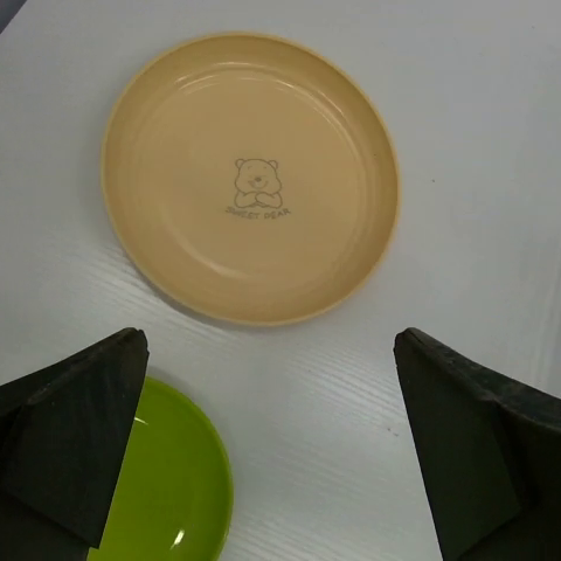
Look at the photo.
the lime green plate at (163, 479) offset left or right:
left: 7 cm
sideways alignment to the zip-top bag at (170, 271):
can't see any zip-top bag
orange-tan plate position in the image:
(251, 193)
